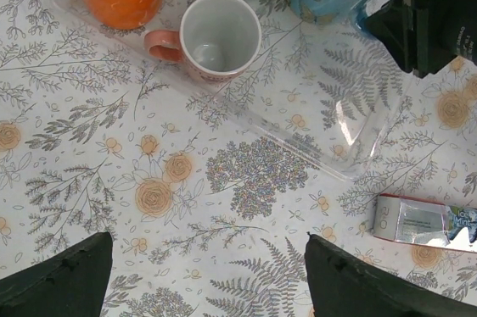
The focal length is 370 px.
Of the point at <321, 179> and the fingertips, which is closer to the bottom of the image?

the fingertips

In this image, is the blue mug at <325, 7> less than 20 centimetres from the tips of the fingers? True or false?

false

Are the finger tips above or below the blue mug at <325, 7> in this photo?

below

